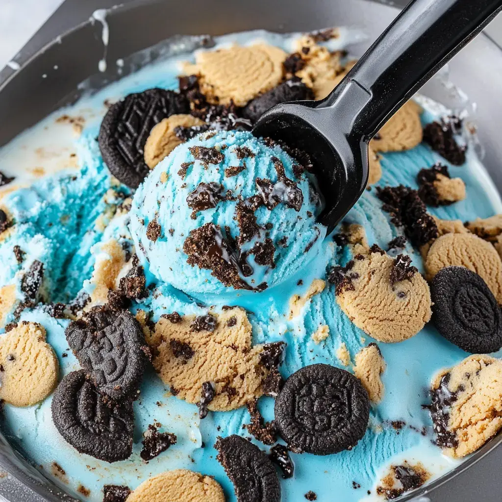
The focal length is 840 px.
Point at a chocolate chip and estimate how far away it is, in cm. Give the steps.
Location: (205, 398)
Edges: (201, 419), (209, 381)
Size in pixels = √((209 − 201)² + (419 − 381)²) = 39 px
Physical size ≈ 1.2 cm
Depth = focal length × physical size ÷ size in pixels = 840 × 1.2 ÷ 39 = 25.8 cm
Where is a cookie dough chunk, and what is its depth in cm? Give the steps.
Location: (210, 358)
Edges: (155, 334), (263, 380)
Size in pixels = √((263 − 155)² + (380 − 334)²) = 117 px
Physical size ≈ 3.8 cm
Depth = focal length × physical size ÷ size in pixels = 840 × 3.8 ÷ 117 = 27.3 cm
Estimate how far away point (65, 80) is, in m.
0.353
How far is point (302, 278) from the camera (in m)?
0.283
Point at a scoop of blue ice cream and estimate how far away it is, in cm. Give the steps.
Location: (227, 215)
Edges: (130, 223), (320, 208)
Size in pixels = √((320 − 130)² + (223 − 208)²) = 191 px
Physical size ≈ 6.2 cm
Depth = focal length × physical size ÷ size in pixels = 840 × 6.2 ÷ 191 = 27.3 cm
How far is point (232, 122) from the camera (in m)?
0.320
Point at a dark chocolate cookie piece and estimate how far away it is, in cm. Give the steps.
Location: (135, 130)
Edges: (110, 170), (162, 89)
Size in pixels = √((162 − 110)² + (170 − 89)²) = 96 px
Physical size ≈ 3.7 cm
Depth = focal length × physical size ÷ size in pixels = 840 × 3.7 ÷ 96 = 32.4 cm
